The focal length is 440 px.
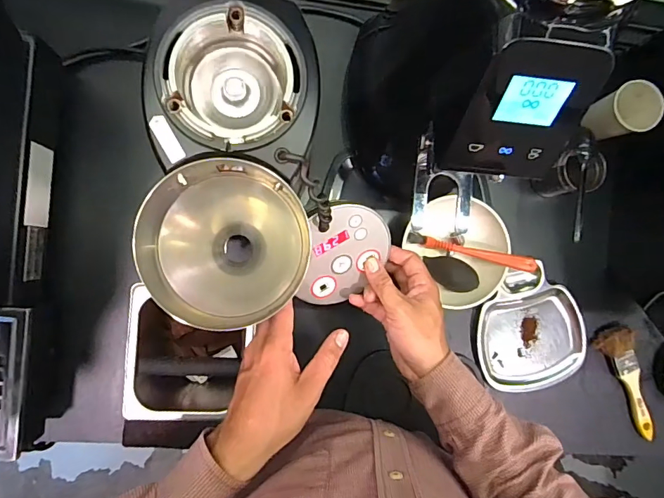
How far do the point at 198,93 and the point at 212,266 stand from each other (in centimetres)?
17.1

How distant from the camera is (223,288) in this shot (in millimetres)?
435

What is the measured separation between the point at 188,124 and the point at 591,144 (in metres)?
0.50

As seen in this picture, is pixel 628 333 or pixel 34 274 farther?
pixel 628 333

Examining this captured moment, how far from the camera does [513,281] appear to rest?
2.074 feet

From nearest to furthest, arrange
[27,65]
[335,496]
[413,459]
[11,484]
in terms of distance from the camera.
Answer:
1. [335,496]
2. [413,459]
3. [27,65]
4. [11,484]

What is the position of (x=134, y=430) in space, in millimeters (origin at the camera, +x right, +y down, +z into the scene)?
(-256, 235, 559)

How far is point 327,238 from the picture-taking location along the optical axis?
442mm

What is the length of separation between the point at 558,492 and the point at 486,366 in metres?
0.23

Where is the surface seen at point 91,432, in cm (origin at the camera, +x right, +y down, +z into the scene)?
(-30.9, 23.5, 55.2)

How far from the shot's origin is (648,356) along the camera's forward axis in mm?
666

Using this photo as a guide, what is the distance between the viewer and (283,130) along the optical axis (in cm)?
30.7

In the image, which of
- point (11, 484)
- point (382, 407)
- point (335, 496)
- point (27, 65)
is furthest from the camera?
point (11, 484)

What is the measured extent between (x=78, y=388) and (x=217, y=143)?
0.43 meters

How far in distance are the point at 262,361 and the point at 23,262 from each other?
301mm

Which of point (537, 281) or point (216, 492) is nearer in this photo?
point (216, 492)

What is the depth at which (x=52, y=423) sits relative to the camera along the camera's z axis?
53.7 cm

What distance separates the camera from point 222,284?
0.43m

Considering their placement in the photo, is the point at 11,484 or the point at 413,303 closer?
the point at 413,303

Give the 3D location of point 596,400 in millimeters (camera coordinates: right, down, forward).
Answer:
(405, 233, 674)

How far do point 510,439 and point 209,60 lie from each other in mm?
424

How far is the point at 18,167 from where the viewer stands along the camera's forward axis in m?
0.45

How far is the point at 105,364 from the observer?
56.4cm
